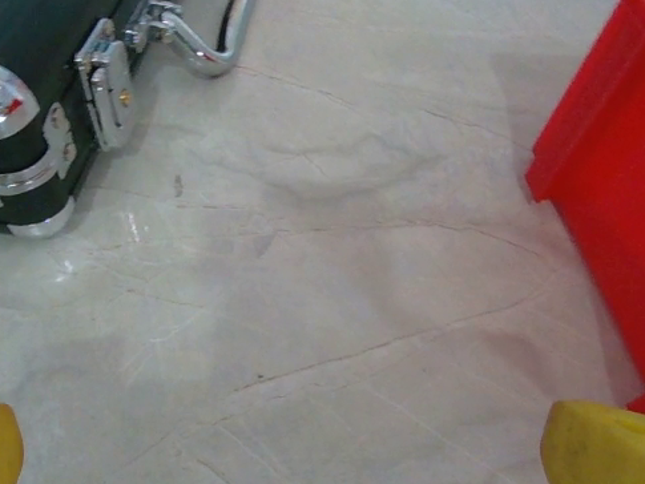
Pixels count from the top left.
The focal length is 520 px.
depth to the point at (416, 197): 202 mm
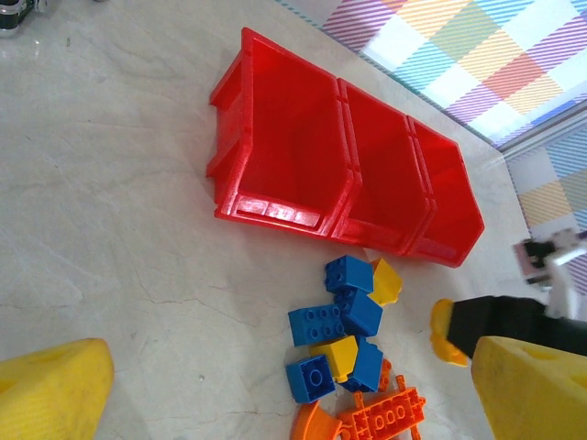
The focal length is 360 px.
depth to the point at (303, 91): 408 mm
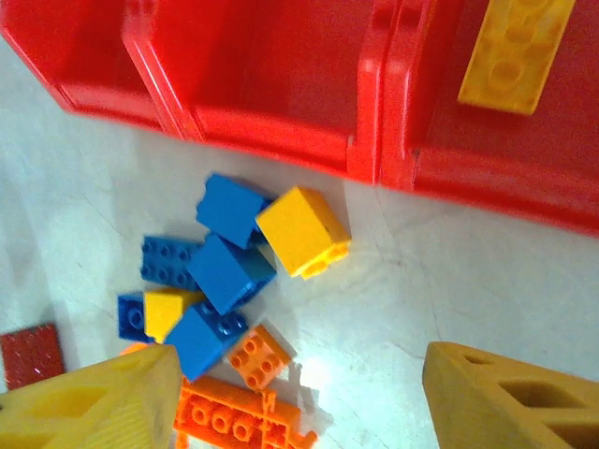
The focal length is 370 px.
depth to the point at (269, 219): 203 mm
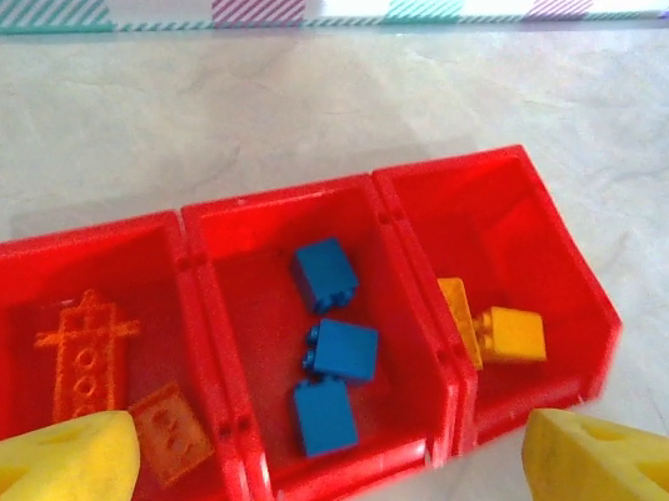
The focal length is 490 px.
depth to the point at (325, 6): 474 mm
